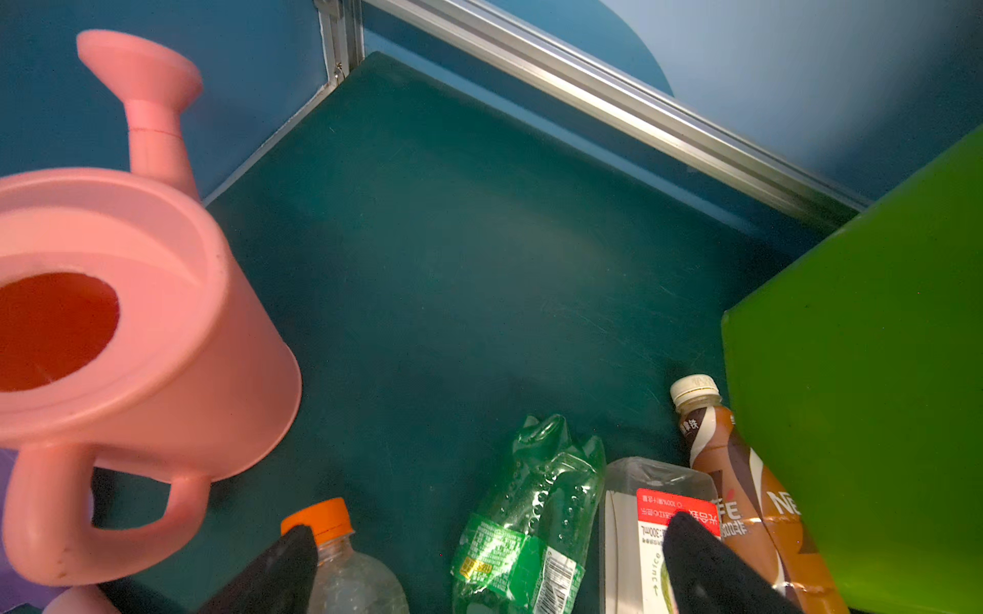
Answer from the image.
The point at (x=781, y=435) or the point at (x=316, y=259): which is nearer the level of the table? The point at (x=316, y=259).
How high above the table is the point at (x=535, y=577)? 3.7 cm.
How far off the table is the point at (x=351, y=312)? 0.0 cm.
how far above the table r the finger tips 13.3 cm.
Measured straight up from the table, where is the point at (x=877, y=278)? 11.8 cm.
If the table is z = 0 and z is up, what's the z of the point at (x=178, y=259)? 11.8 cm.
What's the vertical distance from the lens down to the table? 23.7 cm.
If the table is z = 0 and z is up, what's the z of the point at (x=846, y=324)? 9.5 cm.
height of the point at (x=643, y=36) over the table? 10.7 cm.
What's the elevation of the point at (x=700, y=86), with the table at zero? 9.6 cm.
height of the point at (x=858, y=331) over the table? 10.0 cm.
